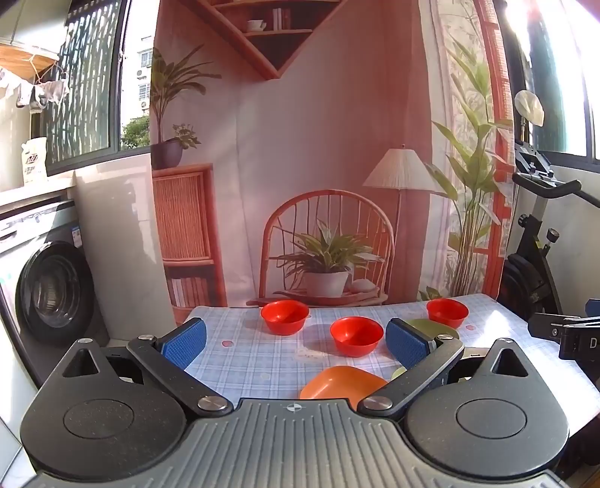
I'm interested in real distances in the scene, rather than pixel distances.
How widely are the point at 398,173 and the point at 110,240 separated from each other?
132.5 centimetres

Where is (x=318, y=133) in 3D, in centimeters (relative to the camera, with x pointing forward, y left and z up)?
(73.8, -7.0, 33.5)

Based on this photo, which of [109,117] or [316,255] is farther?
[109,117]

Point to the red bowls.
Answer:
(285, 317)

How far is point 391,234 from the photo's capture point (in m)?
0.842

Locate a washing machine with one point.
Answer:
[48, 288]

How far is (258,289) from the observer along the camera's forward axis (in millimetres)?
894

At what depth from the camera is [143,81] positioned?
1118 millimetres

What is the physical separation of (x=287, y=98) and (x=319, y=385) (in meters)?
0.717

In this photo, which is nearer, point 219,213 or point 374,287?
point 219,213

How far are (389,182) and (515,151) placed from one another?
605 mm

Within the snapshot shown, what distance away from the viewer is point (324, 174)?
0.776 metres

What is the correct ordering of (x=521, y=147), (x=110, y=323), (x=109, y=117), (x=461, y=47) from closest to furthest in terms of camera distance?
(x=461, y=47) → (x=521, y=147) → (x=109, y=117) → (x=110, y=323)

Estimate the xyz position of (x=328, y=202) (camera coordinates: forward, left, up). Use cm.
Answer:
(80.1, -9.9, 14.8)

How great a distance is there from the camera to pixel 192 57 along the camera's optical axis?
0.651 meters

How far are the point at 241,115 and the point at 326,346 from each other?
2.125 feet

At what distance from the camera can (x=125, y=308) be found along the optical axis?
4.338 feet

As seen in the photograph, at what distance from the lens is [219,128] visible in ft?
2.380

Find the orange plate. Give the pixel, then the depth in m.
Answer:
(342, 380), 0.485 m

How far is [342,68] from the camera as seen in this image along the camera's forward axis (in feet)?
2.208
